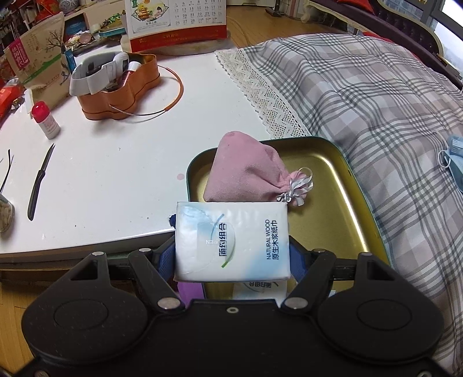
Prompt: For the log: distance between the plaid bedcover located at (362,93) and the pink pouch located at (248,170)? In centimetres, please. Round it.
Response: 23 cm

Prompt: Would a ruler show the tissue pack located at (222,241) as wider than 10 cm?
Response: no

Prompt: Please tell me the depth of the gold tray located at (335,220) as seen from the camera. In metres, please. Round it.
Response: 0.24 m

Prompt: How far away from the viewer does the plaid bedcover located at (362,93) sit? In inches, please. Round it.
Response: 10 in

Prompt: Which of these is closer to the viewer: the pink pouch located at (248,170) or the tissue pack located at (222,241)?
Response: the tissue pack

